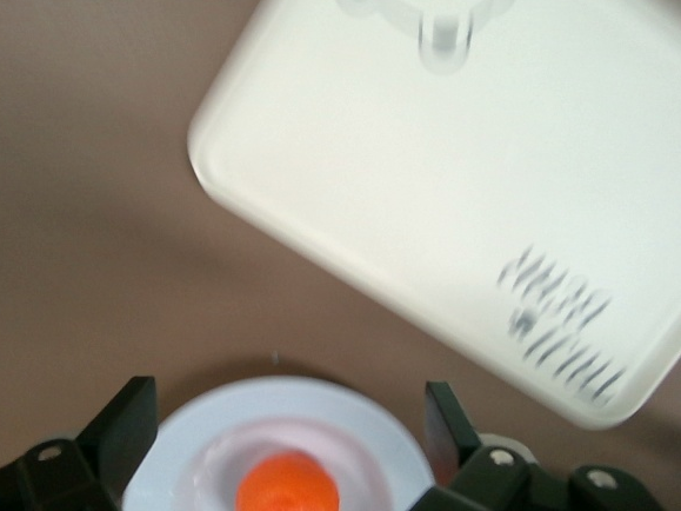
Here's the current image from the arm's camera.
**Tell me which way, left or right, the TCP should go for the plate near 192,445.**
Left

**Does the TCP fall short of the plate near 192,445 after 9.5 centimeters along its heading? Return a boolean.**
True

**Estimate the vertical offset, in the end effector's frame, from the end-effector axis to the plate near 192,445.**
Down: 9.6 centimeters

